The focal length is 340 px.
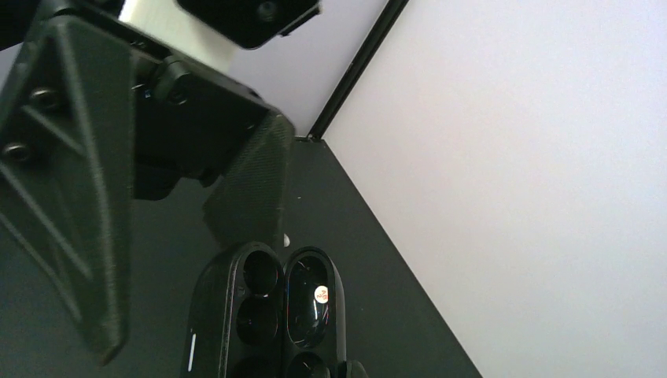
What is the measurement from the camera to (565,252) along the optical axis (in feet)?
1.84

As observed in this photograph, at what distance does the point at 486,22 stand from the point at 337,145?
46.1 cm

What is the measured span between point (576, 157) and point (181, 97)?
61.6 cm

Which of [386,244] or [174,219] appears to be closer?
[174,219]

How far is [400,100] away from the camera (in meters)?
0.80

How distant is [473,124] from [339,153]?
38.4 cm

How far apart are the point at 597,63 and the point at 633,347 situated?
43.3 cm

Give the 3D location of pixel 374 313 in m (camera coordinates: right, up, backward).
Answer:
(0.084, -0.229, -0.633)

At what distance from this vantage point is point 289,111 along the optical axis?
34.99 inches

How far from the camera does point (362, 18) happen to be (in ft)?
2.55

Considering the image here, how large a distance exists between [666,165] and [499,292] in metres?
0.32

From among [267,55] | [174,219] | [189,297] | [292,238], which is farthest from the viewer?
[267,55]

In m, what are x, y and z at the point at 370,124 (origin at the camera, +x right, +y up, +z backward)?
(0.102, 0.167, -0.865)

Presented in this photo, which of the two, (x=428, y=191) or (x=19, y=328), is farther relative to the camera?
(x=428, y=191)

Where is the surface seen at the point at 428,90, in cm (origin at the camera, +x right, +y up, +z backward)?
(21.5, 21.7, -74.0)

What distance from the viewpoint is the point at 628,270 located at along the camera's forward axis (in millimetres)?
503

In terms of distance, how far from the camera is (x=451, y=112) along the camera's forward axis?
0.70 m

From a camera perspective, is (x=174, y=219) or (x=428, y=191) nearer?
(x=174, y=219)

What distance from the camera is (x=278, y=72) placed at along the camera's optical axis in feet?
2.55

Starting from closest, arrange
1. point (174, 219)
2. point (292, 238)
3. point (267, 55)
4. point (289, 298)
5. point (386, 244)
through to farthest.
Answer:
point (289, 298) < point (174, 219) < point (292, 238) < point (267, 55) < point (386, 244)

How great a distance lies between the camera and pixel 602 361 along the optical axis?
52.8 cm

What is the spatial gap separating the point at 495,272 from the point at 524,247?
73 millimetres

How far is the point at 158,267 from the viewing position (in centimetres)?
48.6
